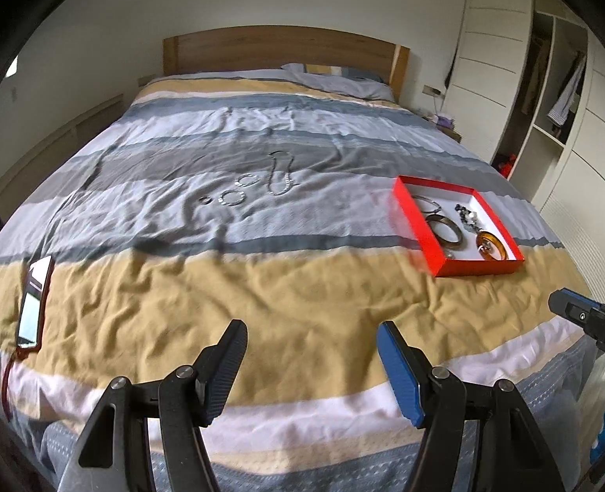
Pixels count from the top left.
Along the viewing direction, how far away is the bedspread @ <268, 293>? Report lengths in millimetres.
247 mm.
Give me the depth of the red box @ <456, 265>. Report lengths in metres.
0.277 m.
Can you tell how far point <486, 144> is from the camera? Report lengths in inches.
50.4 in.
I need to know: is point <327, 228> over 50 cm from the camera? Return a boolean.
False
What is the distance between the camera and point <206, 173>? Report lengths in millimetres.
415 mm.
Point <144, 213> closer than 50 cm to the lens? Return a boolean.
True
